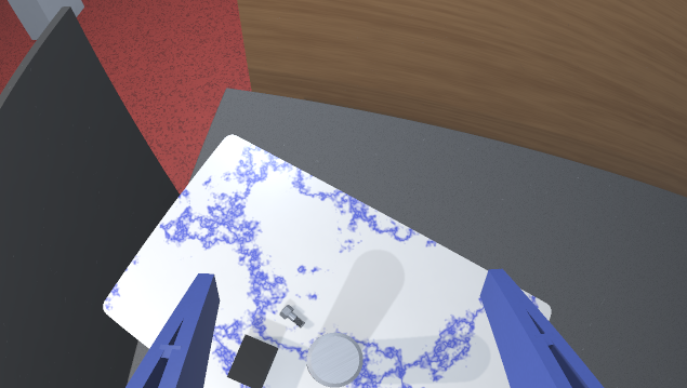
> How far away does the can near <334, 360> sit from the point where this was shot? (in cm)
34.9
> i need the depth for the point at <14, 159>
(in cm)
45.3
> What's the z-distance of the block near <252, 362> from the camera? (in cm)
42.6
